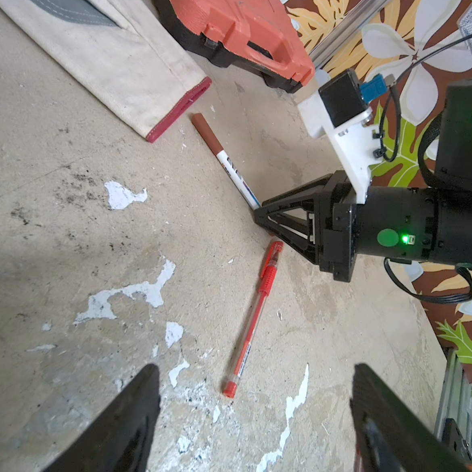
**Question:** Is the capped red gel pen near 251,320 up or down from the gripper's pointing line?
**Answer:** down

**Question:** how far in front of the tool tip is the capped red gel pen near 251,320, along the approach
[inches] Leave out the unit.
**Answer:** 4.3

